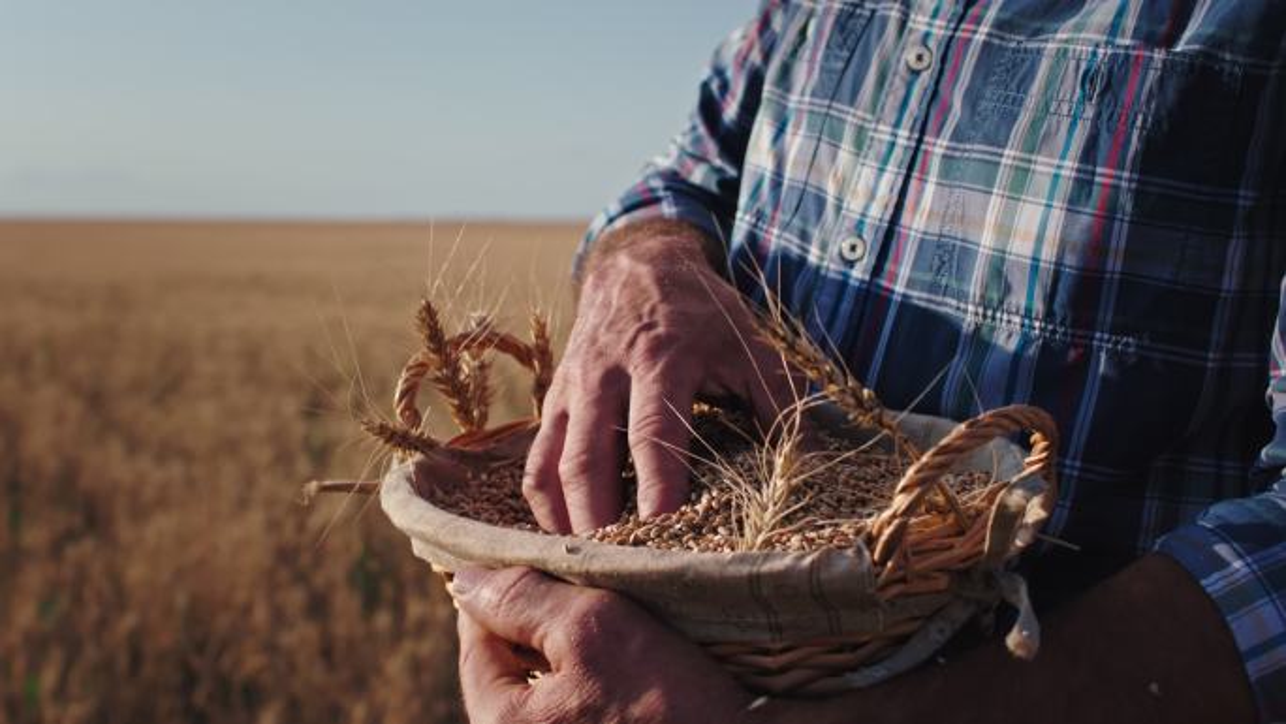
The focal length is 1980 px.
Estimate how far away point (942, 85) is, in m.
1.21
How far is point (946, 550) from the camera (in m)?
0.92
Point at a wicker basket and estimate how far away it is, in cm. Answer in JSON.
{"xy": [792, 593], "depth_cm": 88.6}
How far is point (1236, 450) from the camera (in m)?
1.12
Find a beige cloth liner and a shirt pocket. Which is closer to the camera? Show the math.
Beige cloth liner: pixel (747, 578), depth ≈ 88.4 cm
Shirt pocket: pixel (1087, 190), depth ≈ 111.6 cm
Comparison: 88.4 < 111.6
Closer to the camera: beige cloth liner
